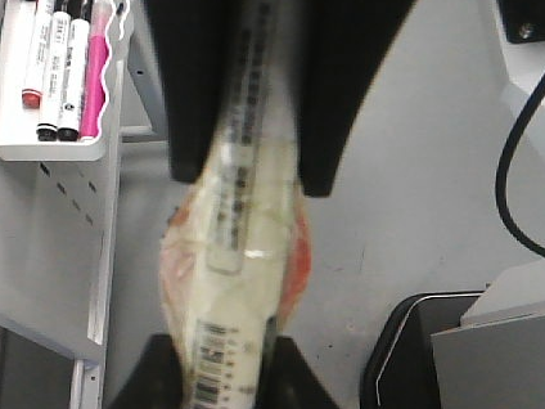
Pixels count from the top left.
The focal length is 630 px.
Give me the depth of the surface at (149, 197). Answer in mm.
1201 millimeters.

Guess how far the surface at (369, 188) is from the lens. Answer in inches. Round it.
47 inches.

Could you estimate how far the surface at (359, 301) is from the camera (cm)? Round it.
111 centimeters.

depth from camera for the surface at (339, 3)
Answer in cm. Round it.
8 centimeters.

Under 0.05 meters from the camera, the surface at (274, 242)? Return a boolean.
False

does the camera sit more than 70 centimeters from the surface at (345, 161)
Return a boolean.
True

